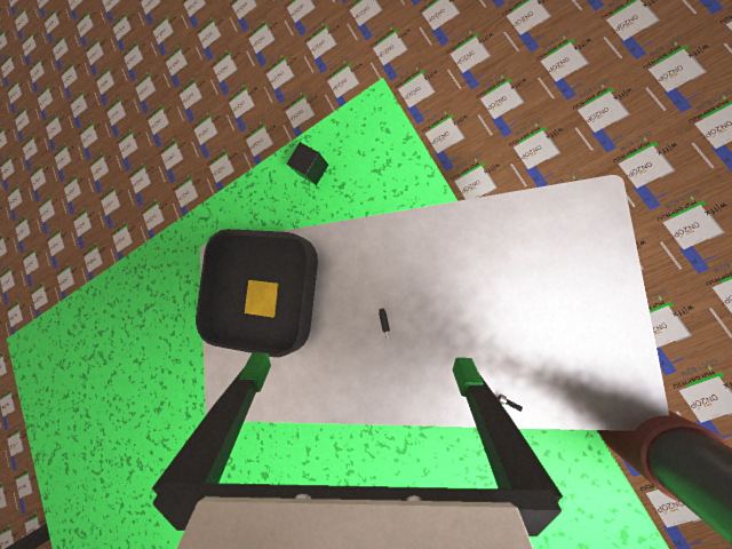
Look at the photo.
Looking at this photo, would you say the block located at (308,162) is nearer to the camera than the spot at pixel (63,404)?
Yes.
Looking at this photo, would you say the tile located at (261,299) is nearer to the camera than the plug located at (384,321)?
No.
Looking at this photo, would you say the tray located at (231,287) is nearer to the camera than the spot at pixel (380,328)?
No.
